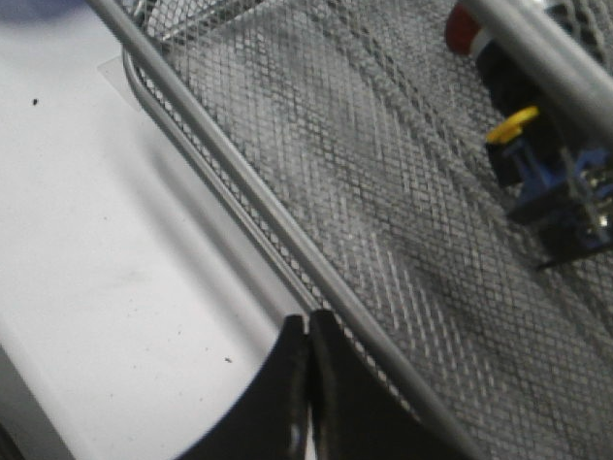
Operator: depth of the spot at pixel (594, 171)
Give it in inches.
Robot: approx. 4.2 in
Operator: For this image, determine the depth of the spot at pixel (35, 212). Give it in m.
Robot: approx. 0.197 m
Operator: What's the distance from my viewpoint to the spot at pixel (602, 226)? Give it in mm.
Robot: approx. 106 mm
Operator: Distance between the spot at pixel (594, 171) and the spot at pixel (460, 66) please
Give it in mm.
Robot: approx. 186 mm
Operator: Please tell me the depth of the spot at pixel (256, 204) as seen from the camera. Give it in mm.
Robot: approx. 129 mm
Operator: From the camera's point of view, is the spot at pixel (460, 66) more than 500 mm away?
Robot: no
